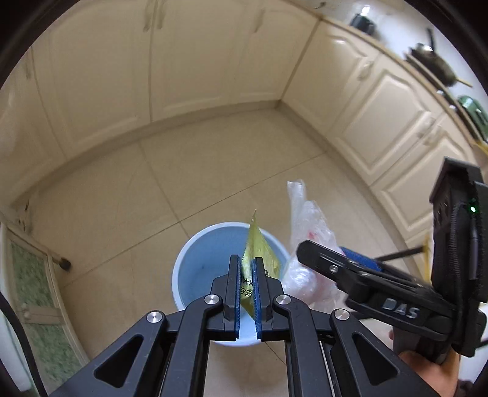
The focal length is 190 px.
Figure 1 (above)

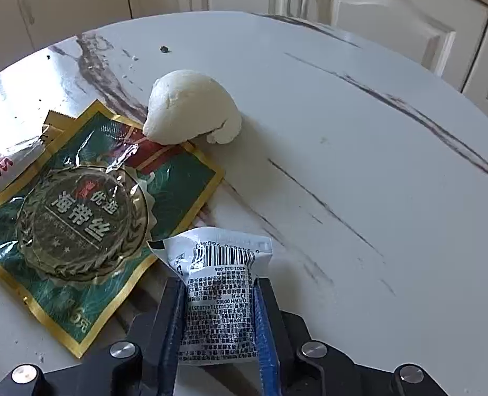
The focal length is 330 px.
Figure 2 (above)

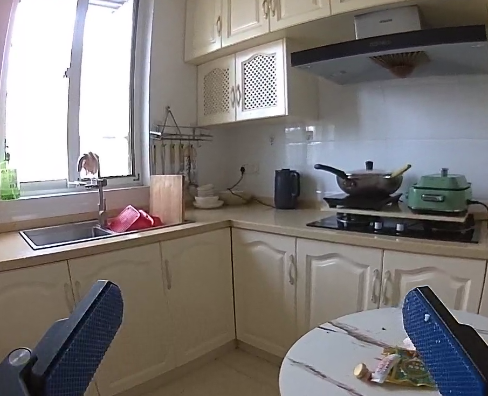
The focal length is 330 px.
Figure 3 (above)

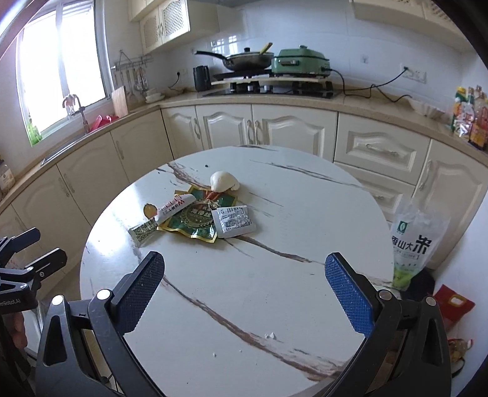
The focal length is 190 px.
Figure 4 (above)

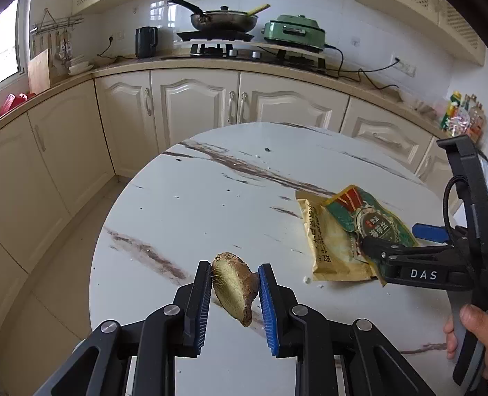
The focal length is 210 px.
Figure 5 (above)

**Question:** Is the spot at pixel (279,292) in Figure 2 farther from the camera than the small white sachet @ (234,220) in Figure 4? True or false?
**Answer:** false

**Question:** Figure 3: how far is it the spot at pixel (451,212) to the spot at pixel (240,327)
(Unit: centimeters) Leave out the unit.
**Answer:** 125.3

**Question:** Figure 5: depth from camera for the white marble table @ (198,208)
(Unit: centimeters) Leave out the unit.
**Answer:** 23.4

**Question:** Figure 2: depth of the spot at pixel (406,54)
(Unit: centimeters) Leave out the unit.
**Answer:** 56.9

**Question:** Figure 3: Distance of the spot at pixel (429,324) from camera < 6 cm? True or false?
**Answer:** false

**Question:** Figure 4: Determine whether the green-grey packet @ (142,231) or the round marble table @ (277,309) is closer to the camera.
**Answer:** round marble table

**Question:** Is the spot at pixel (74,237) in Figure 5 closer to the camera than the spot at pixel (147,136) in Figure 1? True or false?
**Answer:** false

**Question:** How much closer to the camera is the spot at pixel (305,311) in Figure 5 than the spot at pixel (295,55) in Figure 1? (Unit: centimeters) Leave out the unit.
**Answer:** 78.7

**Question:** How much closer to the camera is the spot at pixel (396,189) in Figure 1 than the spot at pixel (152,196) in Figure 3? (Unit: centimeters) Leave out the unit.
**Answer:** 96.9

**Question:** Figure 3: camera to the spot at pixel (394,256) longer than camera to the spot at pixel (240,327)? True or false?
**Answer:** false

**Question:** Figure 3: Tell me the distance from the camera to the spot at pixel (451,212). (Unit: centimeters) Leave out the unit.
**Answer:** 115.1

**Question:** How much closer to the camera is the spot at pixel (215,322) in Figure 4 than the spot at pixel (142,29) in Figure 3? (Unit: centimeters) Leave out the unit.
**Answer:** 192.7

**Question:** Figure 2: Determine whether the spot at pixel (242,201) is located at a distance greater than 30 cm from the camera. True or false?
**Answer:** false

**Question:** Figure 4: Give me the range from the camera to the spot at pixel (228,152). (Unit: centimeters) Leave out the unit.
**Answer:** 52.4

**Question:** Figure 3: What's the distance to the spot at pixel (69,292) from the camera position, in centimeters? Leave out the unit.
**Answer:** 116.5

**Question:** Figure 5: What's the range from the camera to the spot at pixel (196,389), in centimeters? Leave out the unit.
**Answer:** 10.2

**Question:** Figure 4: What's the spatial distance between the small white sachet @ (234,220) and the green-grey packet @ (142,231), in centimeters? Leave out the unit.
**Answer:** 15.8

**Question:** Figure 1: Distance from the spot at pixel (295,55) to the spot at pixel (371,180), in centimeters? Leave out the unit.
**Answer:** 92.1

